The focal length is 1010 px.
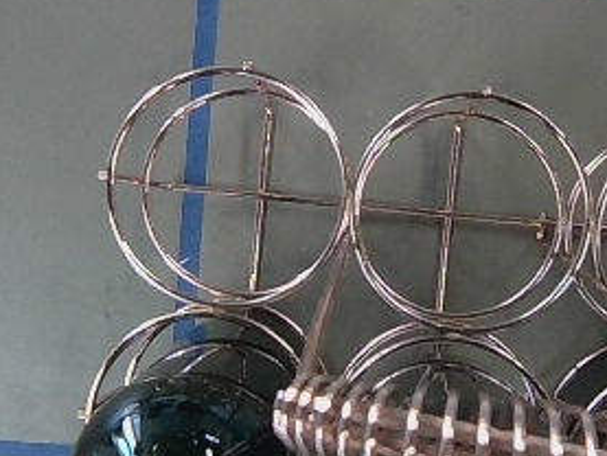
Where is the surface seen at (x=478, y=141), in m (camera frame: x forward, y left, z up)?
(0.467, -0.081, 0.040)

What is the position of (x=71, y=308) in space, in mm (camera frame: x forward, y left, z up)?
(487, 109, -38)

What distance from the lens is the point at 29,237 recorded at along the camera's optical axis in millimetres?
488

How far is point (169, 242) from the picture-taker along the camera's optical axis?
48.3cm

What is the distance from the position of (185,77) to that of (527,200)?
0.167m

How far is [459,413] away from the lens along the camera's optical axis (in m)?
0.166

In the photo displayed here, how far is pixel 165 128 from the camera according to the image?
47.6 cm

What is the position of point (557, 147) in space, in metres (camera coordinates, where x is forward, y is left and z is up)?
(0.463, -0.118, 0.037)

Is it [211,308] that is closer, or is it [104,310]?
[211,308]

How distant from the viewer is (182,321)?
479 mm

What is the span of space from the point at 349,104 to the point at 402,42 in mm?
37

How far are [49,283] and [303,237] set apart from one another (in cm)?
12.2

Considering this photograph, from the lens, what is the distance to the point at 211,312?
1.471 feet

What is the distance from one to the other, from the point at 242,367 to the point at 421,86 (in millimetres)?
176

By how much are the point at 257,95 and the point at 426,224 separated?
0.099 meters

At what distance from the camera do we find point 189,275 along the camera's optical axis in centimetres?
46.7

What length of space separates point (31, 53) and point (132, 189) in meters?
0.078

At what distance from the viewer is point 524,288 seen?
458mm

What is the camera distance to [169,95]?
0.481 m
